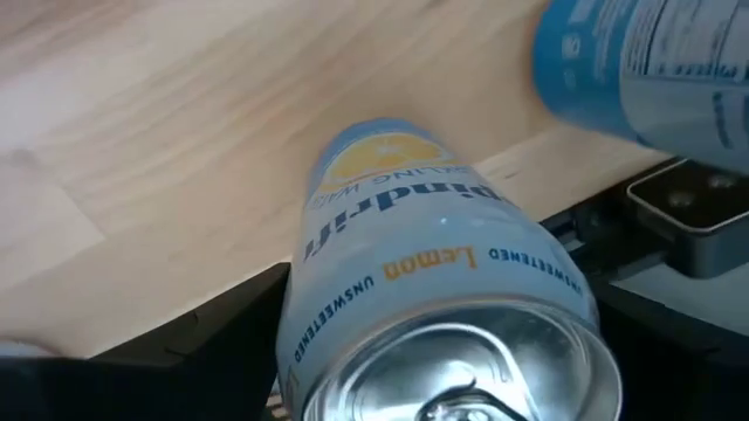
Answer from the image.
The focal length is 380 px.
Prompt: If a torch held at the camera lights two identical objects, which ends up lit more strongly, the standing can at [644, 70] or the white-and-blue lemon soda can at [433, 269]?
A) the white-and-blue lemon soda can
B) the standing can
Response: A

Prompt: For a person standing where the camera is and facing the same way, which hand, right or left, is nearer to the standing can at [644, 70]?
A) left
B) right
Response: B

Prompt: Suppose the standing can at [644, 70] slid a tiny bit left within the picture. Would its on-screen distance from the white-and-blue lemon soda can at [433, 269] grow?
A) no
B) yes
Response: A

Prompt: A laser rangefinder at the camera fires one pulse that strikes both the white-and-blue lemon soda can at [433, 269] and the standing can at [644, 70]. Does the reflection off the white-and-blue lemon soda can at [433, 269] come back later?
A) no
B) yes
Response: A

